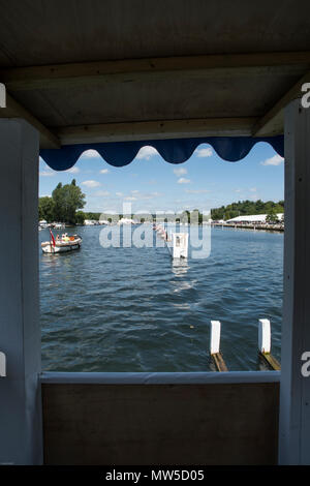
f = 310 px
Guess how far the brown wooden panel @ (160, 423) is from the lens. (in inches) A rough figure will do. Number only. 60
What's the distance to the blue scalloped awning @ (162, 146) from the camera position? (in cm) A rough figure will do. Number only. 196
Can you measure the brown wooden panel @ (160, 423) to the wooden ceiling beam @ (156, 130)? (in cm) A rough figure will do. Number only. 158
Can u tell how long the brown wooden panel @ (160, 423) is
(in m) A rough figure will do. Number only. 1.12
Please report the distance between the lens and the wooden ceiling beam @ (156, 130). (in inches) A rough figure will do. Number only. 73
